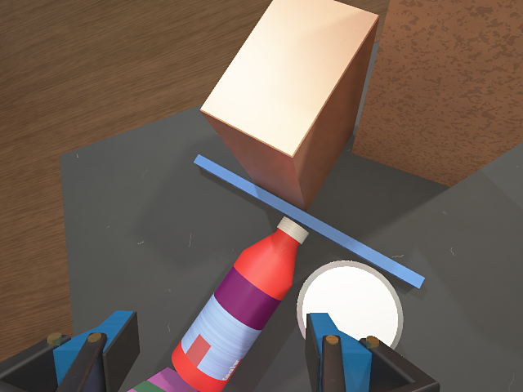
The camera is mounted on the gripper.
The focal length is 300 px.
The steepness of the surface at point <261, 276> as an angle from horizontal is 9 degrees.
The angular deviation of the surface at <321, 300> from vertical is 90 degrees.
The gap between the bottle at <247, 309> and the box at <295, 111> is 0.02 meters.
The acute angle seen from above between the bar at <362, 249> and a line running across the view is 31 degrees.
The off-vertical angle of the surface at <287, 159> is 1 degree.
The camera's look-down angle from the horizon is 72 degrees.
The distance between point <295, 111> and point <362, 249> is 0.18 meters.
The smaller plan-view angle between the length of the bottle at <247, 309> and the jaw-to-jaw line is 55 degrees.
